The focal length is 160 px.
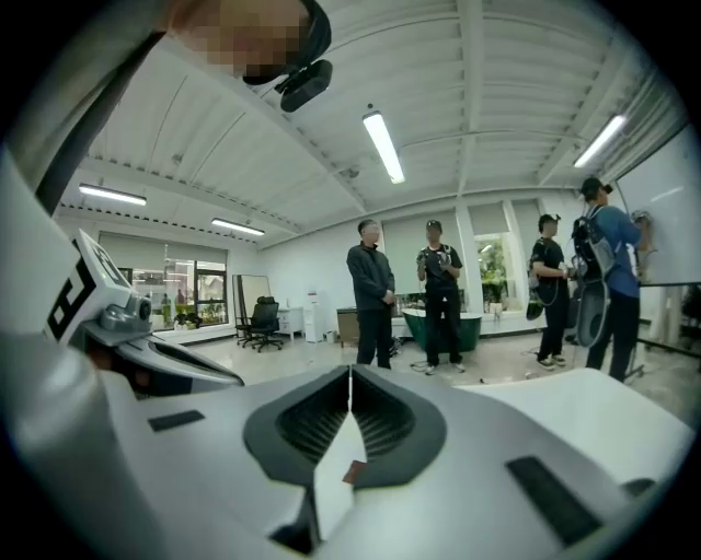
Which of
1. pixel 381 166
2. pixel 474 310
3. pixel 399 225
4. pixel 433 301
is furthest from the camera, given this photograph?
pixel 399 225

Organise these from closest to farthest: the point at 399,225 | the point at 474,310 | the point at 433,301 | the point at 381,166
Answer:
1. the point at 433,301
2. the point at 381,166
3. the point at 474,310
4. the point at 399,225

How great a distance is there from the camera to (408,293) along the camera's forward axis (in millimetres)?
3150

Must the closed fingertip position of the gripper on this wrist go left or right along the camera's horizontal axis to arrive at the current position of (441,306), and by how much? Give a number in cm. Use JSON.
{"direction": "right", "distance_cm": 96.8}

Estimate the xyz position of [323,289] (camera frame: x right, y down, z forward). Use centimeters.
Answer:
(-67.7, 14.4, 373.9)

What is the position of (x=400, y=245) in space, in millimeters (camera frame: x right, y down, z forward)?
(943, -754, 3212)

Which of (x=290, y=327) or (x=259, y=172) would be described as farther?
(x=290, y=327)

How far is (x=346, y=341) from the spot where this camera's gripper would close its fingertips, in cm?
300.0

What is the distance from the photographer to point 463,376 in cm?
143.1

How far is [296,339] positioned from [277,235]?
279.1 cm

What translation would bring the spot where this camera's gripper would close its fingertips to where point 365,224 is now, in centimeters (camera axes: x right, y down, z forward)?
(12.0, -60.5, 140.6)

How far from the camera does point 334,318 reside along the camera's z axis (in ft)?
11.801

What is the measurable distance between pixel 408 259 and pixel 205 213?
4.280 metres

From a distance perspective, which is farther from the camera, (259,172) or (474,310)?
(474,310)

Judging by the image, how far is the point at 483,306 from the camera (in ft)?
8.248

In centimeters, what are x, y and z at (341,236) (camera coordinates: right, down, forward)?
(-26.9, -102.9, 359.4)

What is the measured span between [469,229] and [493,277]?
979mm

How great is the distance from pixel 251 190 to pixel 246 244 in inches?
102.61

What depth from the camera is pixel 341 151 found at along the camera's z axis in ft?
5.890

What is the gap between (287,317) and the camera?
3698 mm

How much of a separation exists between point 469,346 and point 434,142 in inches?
109.87

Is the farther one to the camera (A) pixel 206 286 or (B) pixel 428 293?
(A) pixel 206 286

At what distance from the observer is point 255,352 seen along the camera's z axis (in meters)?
2.723

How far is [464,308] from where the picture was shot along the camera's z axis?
8.849ft

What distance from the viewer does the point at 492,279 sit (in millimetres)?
2486

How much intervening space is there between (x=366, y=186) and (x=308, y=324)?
292.8cm

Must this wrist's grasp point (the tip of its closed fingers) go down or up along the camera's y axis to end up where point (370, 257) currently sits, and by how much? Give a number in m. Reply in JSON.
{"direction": "up", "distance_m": 0.283}
